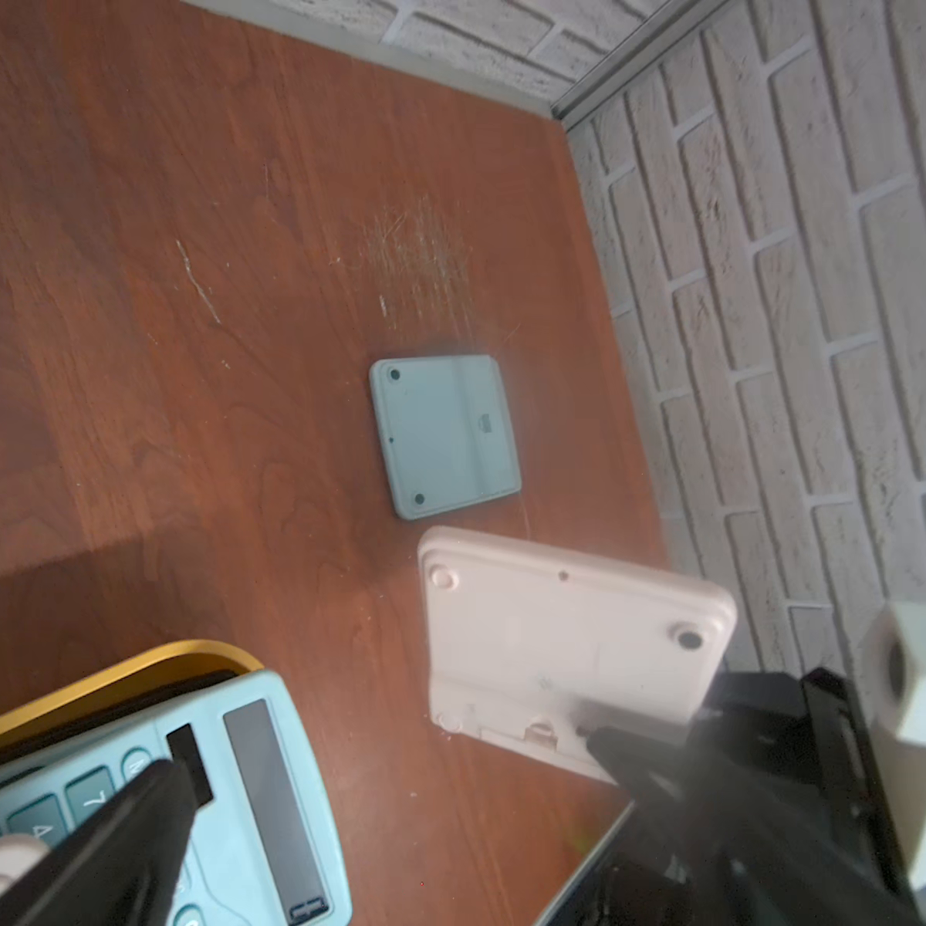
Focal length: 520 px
Question: left/right + up/down from the gripper axis to the light blue calculator near (263, 873)
No need to be exact. Say it as you would aloud.
Answer: Left eight centimetres, down sixteen centimetres

Question: In the direction the gripper is pointing, how far off is the light blue calculator near (263, 873)? No need to be exact. Say it as you would aloud.
Answer: Seven centimetres

